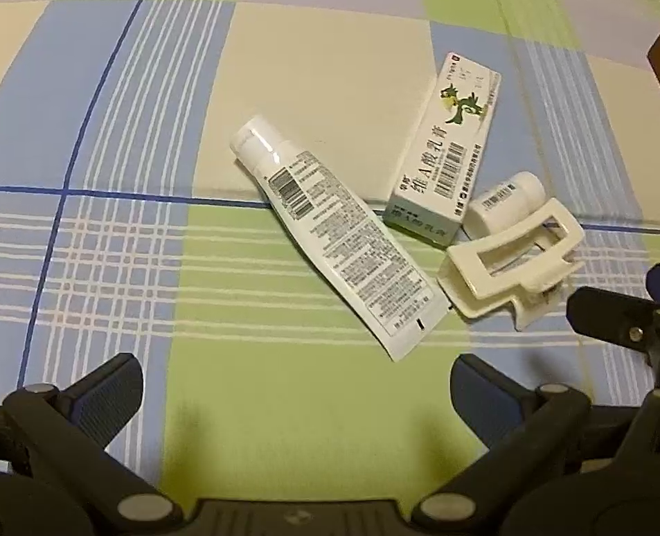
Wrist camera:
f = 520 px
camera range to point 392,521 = 6 centimetres
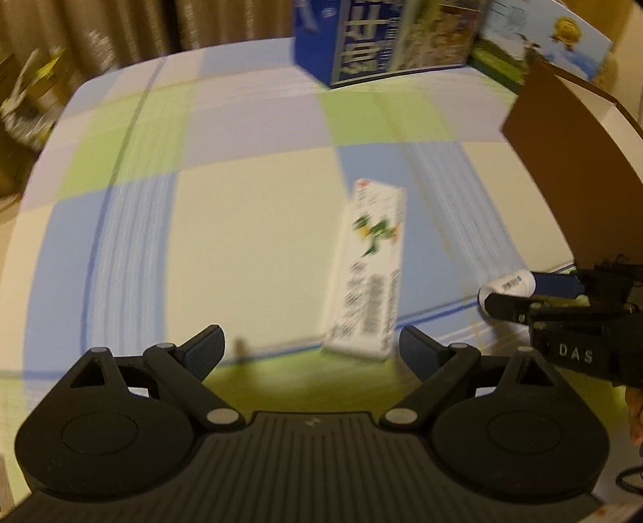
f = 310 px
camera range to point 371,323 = 17 centimetres
